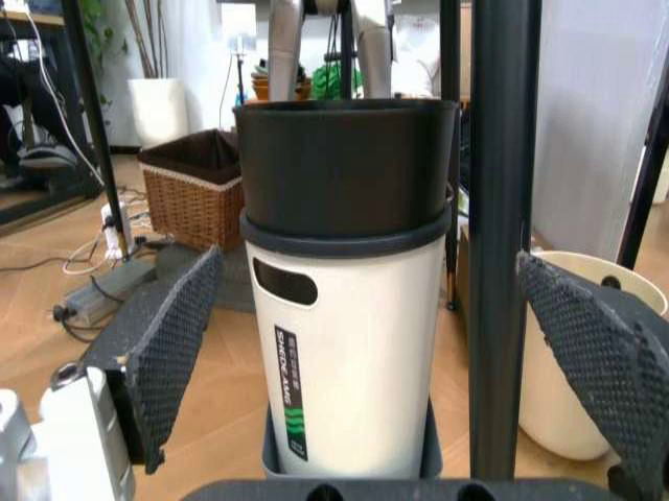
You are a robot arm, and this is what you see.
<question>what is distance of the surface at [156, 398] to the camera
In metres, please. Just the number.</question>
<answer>0.080</answer>
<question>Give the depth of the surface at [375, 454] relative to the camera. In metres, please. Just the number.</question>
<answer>0.335</answer>
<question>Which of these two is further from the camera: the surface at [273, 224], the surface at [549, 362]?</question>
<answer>surface at [549, 362]</answer>
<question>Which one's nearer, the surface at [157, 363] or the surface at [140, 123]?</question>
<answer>surface at [157, 363]</answer>
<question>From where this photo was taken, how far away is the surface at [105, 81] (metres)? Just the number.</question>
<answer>2.918</answer>
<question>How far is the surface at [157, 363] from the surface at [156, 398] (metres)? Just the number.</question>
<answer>0.006</answer>
